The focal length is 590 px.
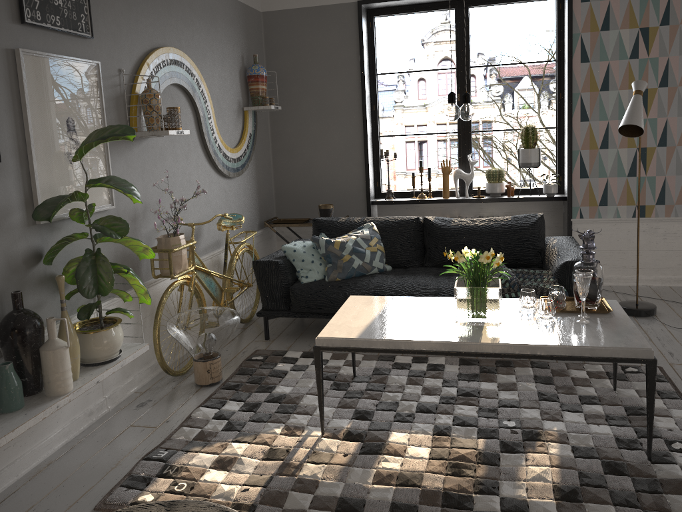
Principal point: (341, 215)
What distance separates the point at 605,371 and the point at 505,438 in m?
1.03

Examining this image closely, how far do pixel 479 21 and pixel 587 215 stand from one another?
31.7 metres

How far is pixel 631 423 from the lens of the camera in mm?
2782

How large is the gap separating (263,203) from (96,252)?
2.79m

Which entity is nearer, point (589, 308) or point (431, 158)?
point (589, 308)

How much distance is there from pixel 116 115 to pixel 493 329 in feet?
7.79

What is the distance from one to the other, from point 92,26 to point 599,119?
13.1 feet

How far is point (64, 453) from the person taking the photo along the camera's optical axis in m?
2.81

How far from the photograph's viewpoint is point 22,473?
2.63 meters

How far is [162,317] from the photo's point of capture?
383 centimetres

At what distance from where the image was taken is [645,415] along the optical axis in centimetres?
284

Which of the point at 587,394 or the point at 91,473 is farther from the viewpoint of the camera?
the point at 587,394

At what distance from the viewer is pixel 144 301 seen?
2985 mm

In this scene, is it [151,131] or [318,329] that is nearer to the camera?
[151,131]

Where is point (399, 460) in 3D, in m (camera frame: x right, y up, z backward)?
(0.25, -1.06, -2.56)

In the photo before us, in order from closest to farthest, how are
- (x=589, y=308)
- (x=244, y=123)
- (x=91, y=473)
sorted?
(x=91, y=473) → (x=589, y=308) → (x=244, y=123)

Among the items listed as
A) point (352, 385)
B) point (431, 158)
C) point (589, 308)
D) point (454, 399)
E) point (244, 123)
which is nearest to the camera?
point (589, 308)

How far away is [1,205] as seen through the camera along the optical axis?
8.46 ft

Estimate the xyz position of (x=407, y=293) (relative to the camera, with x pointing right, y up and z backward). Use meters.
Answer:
(0.44, -0.52, -3.95)

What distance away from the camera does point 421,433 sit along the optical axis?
278cm

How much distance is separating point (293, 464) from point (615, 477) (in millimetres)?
1322

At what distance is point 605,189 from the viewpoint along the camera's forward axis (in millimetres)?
5095

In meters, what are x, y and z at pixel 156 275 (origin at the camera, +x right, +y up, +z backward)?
(-1.18, -0.38, -3.76)
